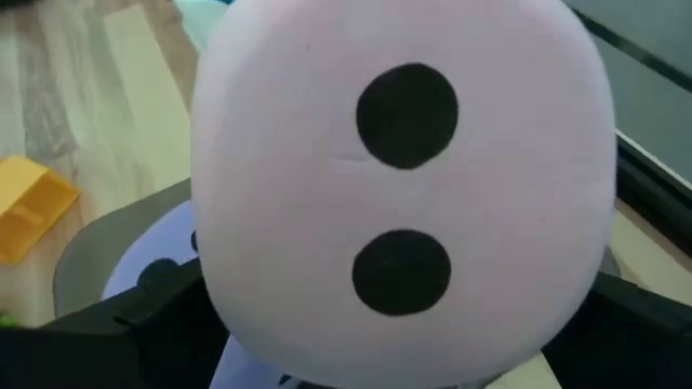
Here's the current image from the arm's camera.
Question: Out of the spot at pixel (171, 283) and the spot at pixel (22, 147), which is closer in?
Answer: the spot at pixel (171, 283)

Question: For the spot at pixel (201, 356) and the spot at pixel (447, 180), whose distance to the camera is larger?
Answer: the spot at pixel (201, 356)

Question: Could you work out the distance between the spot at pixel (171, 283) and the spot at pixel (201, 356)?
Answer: 19 mm

